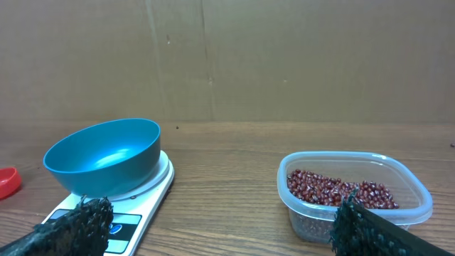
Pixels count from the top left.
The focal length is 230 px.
(1) Would the test x > width / 2 evaluate to true for the white scale at <136, 205>? Answer in JSON.
Solution: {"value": "no"}
(2) If the robot kept only the right half of the image, would the light blue bowl at <109, 146> still be visible? Answer in JSON.
Solution: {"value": "no"}
(3) To find the light blue bowl at <109, 146> in a copy of this photo flipped top-to-bottom, should you look on the right or left? Answer in JSON.
Solution: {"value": "left"}
(4) Suppose a half-photo thumbnail must exclude the part of the white scale at <136, 205>. Which half, left or right, should it show? Answer in JSON.
Solution: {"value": "right"}
